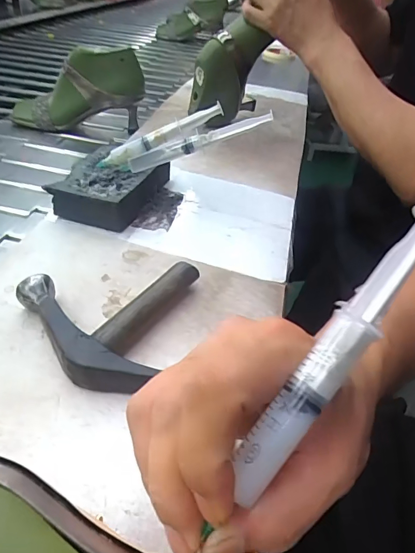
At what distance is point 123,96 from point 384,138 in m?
0.43

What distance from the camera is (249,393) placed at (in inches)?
5.59

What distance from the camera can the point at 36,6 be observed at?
1.74 m

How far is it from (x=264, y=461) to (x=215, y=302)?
0.20m

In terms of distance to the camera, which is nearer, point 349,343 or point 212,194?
point 349,343

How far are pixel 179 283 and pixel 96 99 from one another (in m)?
0.51

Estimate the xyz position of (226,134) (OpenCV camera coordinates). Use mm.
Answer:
(19, -147, 424)

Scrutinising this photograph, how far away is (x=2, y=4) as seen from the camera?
1.66 meters

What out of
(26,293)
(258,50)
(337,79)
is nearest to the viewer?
(26,293)

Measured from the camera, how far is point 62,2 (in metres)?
1.78

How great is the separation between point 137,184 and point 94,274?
115 millimetres

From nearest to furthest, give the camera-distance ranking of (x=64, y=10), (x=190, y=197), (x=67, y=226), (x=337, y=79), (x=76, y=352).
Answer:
(x=76, y=352)
(x=67, y=226)
(x=190, y=197)
(x=337, y=79)
(x=64, y=10)

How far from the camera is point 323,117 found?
241.7cm

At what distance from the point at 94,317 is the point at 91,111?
20.53 inches

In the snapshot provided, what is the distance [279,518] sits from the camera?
0.15 metres

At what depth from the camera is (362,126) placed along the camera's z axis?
552 mm

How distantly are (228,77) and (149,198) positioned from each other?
0.30 meters

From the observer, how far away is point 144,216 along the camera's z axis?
43.2cm

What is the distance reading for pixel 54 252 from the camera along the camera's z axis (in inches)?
14.76

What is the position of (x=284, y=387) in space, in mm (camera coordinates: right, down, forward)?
(30, 43, 158)

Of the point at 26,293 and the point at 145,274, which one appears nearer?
the point at 26,293

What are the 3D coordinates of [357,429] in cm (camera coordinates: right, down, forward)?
(6.5, 6.7, 17.9)

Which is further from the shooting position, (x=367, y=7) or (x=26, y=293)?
(x=367, y=7)
